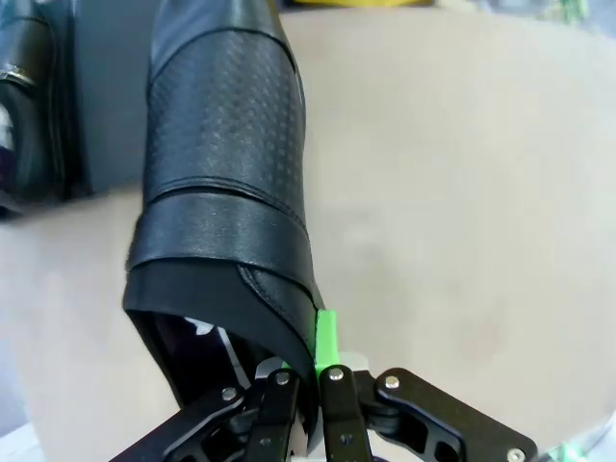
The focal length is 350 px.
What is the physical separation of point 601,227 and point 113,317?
62.7cm

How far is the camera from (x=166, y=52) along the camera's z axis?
0.423 feet

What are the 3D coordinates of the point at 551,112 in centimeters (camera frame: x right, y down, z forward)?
(31.4, -16.2, 35.9)

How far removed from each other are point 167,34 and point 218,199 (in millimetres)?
93

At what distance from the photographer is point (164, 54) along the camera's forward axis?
13.0 centimetres

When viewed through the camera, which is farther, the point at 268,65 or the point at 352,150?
the point at 352,150

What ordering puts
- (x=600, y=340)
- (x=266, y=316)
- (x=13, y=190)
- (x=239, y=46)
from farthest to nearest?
(x=600, y=340), (x=13, y=190), (x=239, y=46), (x=266, y=316)

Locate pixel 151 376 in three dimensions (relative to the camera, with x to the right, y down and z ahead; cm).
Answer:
(-18.4, 16.2, 35.4)

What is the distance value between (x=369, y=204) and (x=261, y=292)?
27.2 centimetres

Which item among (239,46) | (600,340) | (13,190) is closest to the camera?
(239,46)

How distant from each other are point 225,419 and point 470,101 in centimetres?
40.3

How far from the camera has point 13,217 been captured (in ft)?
1.02

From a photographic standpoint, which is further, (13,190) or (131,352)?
(131,352)

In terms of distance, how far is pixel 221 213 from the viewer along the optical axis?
0.342 ft

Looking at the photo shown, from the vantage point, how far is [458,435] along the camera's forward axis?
7.3 cm

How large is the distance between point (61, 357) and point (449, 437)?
1.550 feet

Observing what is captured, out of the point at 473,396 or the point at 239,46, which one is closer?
the point at 239,46

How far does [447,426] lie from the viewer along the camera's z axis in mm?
77

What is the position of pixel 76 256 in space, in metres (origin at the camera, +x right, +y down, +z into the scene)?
(-0.287, 0.024, 0.362)

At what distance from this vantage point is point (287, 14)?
0.37 metres

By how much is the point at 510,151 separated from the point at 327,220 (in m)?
0.23

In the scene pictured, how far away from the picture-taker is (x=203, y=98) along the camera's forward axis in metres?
0.12

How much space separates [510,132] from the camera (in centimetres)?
35.9
